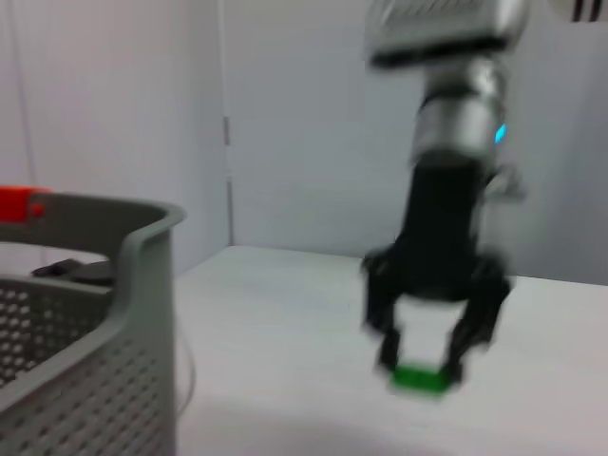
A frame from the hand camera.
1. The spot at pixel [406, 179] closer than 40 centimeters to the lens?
no
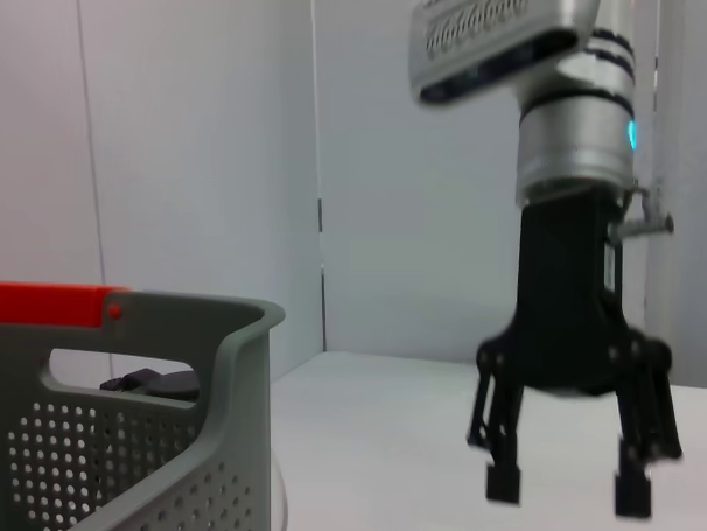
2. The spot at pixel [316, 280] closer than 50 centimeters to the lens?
no
